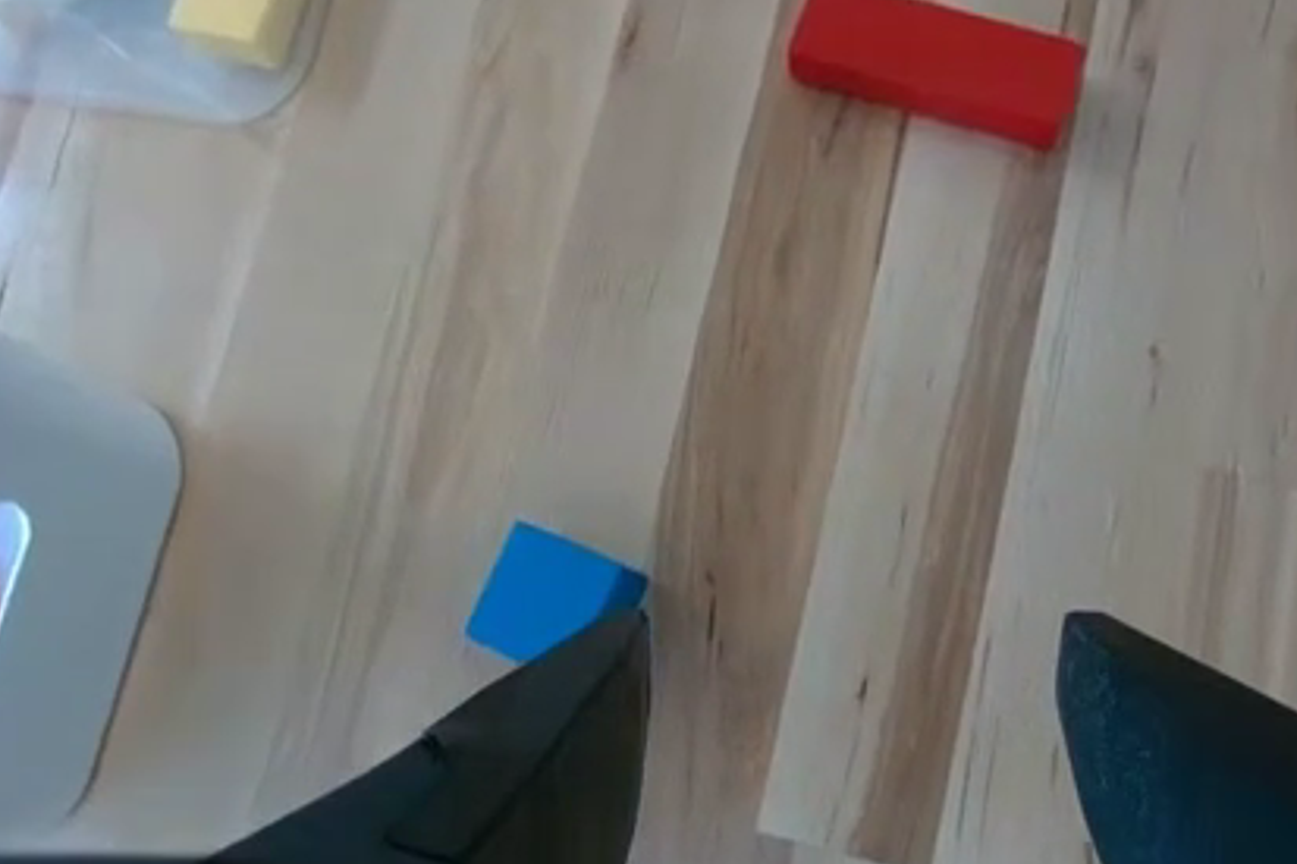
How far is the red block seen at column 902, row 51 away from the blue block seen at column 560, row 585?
~0.167 m
